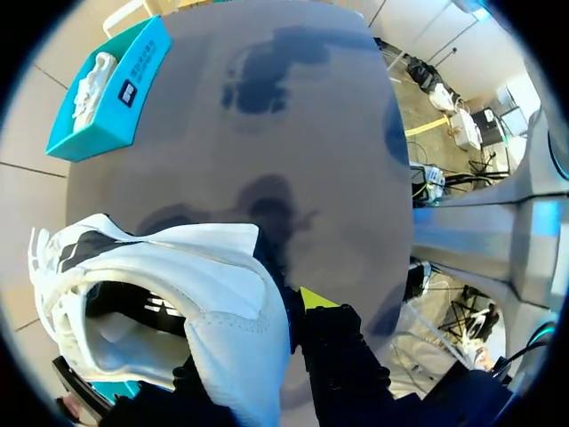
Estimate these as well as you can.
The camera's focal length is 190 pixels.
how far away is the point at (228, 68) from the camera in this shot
Around 32 cm
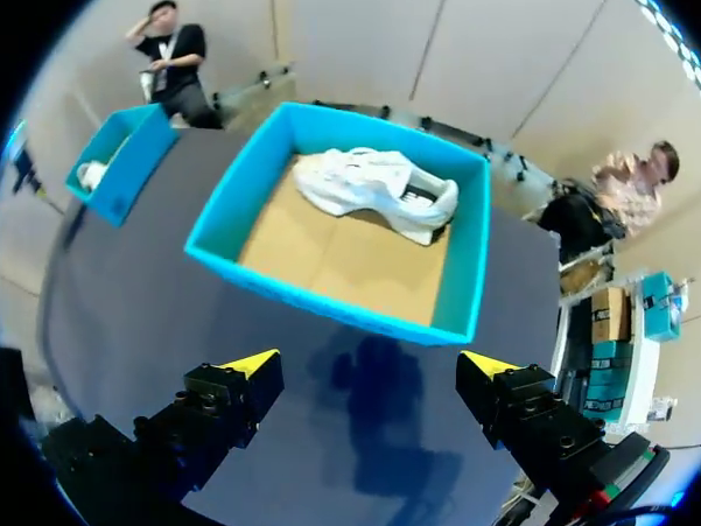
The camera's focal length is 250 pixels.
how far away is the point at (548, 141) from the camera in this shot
Around 122 cm
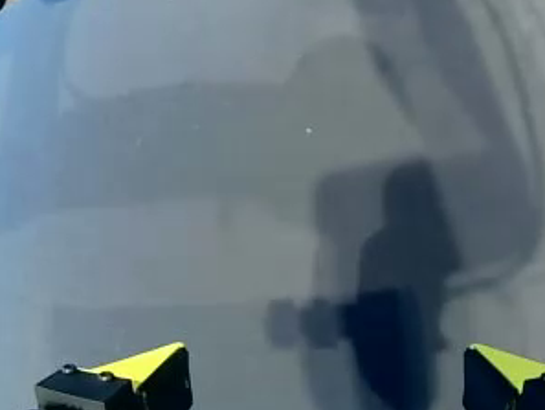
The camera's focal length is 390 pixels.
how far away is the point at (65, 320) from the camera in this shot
Around 37 cm
